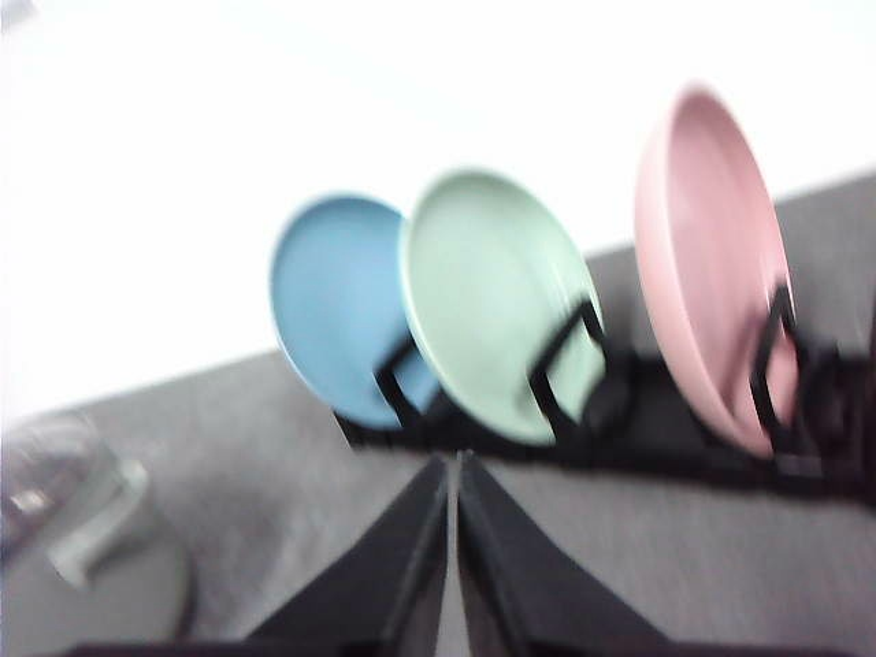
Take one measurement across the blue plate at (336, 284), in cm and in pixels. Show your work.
Actual size ≈ 18.6 cm
Edge pixels: (339, 197), (339, 414)
Apparent size = 414 − 197 = 217 px
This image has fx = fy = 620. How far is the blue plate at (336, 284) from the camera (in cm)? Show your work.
Distance = focal length × actual size ÷ apparent size = 620 × 18.6 ÷ 217 = 53.1 cm
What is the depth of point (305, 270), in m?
0.505
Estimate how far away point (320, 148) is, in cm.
73.1
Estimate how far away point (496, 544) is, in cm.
8.8
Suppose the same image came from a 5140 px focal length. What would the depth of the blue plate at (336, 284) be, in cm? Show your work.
Distance = focal length × actual size ÷ apparent size = 5140 × 18.6 ÷ 217 = 440.6 cm
